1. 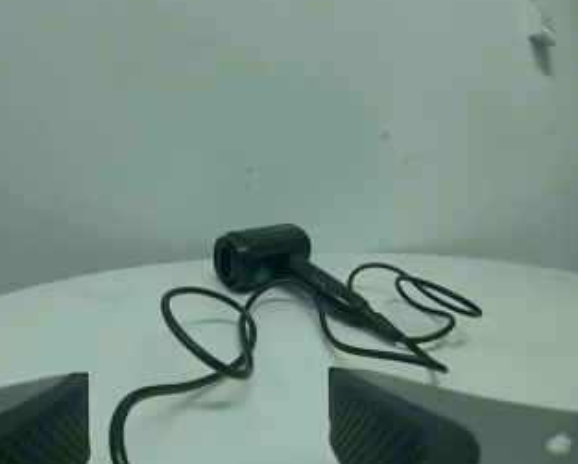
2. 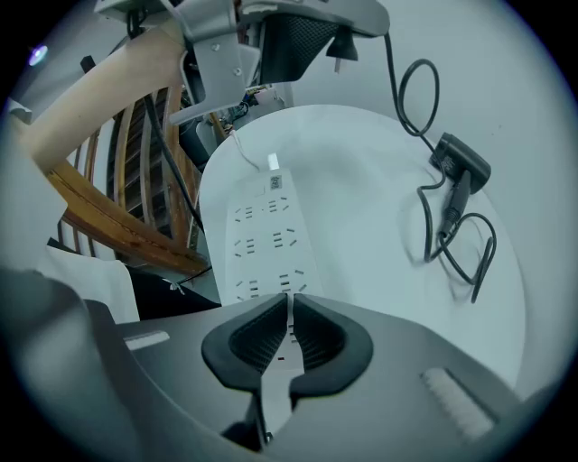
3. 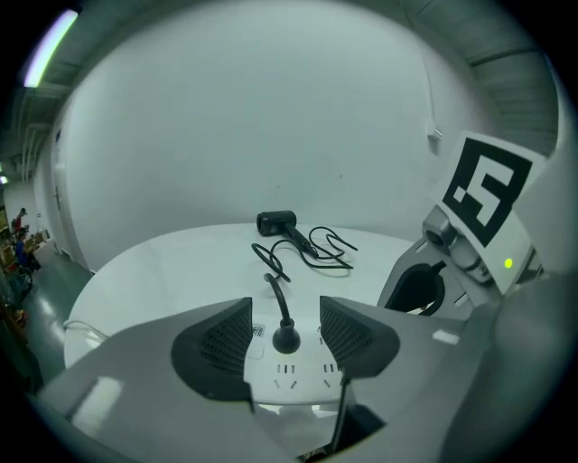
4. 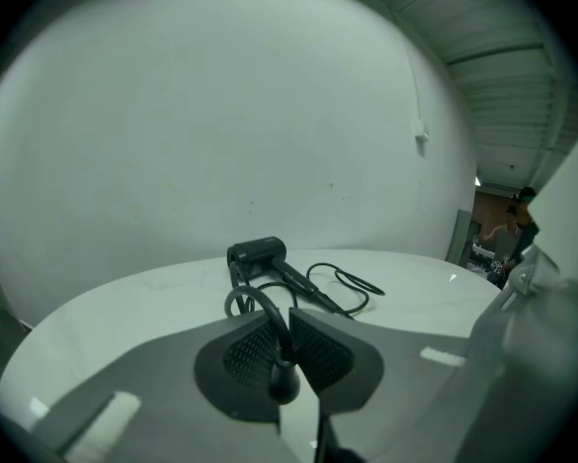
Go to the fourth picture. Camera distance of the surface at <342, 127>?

Roughly 0.416 metres from the viewpoint.

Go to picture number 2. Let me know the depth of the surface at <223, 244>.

0.169 metres from the camera.

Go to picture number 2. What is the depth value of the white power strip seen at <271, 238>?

The depth is 0.134 metres.

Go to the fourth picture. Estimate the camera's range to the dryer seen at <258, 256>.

Somewhere near 0.284 metres.

